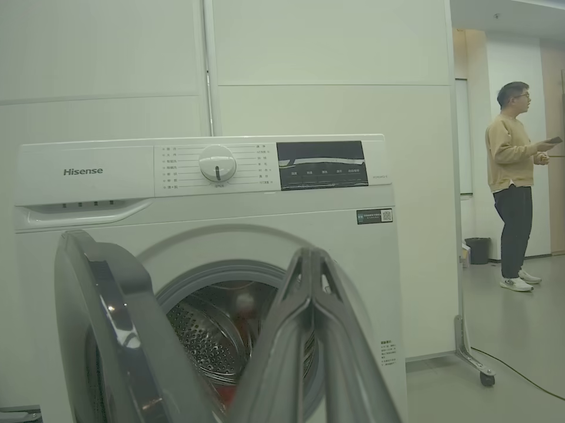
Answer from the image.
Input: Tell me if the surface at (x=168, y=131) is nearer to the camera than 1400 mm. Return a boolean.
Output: true
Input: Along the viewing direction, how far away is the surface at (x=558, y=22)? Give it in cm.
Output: The depth is 214.5 cm.
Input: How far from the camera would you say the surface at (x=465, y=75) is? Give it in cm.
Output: Close to 239.6 cm.
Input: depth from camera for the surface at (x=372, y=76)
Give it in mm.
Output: Around 871 mm.
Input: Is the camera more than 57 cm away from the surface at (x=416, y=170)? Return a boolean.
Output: true
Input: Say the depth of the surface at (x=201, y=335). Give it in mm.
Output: Close to 462 mm.
